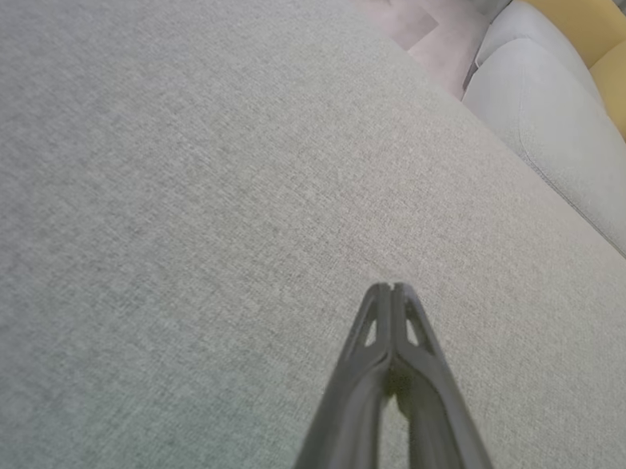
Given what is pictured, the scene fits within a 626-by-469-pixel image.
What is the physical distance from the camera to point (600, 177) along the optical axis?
62.2 centimetres

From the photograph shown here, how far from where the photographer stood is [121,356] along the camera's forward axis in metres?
0.128

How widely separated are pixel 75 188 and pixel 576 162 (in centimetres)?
70.7

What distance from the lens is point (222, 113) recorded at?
0.198 meters

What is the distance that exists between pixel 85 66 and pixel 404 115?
191 millimetres

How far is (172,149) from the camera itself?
17.5cm

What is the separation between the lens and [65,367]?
0.402ft

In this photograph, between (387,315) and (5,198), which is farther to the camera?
(5,198)

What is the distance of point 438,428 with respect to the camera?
0.058 meters

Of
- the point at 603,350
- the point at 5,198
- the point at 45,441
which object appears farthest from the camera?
the point at 603,350

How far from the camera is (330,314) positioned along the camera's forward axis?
0.532ft

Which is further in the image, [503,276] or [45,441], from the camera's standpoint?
[503,276]

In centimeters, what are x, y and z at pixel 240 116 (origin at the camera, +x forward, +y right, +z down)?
(20.3, -3.4, -5.7)

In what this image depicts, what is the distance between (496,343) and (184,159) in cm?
17.5

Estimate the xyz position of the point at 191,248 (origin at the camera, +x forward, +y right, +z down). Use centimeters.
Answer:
(15.4, -4.4, 0.6)

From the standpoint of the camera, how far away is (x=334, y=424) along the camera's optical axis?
0.198 ft

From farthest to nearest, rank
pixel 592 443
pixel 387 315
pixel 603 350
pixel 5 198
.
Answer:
1. pixel 603 350
2. pixel 592 443
3. pixel 5 198
4. pixel 387 315

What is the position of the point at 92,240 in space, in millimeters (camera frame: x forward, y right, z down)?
(143, -72, 2)

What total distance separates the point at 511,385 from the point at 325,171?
0.484ft

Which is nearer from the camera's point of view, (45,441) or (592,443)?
(45,441)

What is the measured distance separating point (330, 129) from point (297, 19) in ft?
0.388

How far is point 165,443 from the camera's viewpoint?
0.397 ft

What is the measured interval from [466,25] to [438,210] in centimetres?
278.9
